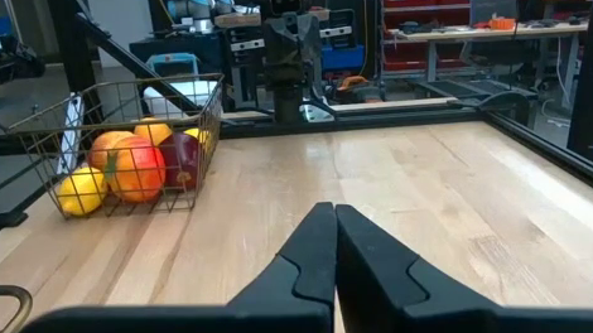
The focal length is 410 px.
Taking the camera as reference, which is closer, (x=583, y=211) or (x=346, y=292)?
(x=346, y=292)

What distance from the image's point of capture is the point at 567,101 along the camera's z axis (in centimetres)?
341.2

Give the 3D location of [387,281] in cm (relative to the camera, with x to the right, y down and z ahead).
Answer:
(1.5, 1.8, 6.6)

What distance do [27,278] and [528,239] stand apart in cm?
49.6

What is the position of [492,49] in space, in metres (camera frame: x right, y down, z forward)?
(1.705, -1.015, 3.470)

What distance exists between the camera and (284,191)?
1.786 feet

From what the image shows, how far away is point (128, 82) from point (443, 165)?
551 mm

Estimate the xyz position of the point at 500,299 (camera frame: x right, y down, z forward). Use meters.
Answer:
(0.166, 0.108, 0.334)

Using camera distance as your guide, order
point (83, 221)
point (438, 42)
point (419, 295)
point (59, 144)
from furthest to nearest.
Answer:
point (438, 42), point (59, 144), point (83, 221), point (419, 295)

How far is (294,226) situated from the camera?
46.1 cm

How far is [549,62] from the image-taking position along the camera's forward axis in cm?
355.2

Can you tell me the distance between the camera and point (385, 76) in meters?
3.72

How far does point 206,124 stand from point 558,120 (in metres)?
3.43

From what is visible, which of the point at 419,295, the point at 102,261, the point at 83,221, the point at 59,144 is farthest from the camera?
the point at 59,144

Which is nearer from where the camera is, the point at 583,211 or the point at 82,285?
the point at 82,285

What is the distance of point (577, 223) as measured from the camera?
0.43m

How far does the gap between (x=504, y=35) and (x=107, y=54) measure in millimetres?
3126

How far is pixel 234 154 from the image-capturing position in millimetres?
684

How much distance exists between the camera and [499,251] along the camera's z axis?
0.39 meters

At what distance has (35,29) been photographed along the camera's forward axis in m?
4.06

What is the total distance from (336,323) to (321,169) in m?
0.31

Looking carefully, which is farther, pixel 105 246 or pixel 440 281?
pixel 105 246

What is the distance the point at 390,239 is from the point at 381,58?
4167 millimetres
